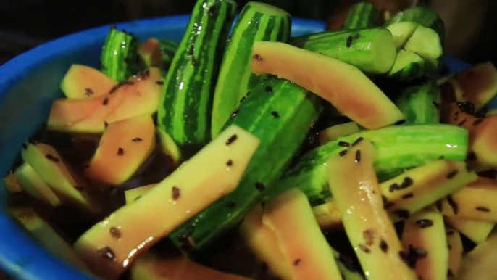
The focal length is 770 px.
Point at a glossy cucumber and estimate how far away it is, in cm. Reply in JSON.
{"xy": [387, 157], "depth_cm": 44.3}
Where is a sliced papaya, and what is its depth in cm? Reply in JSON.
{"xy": [327, 83], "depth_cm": 45.9}
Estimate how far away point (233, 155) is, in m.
0.405
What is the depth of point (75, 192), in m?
0.457
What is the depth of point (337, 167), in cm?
43.4
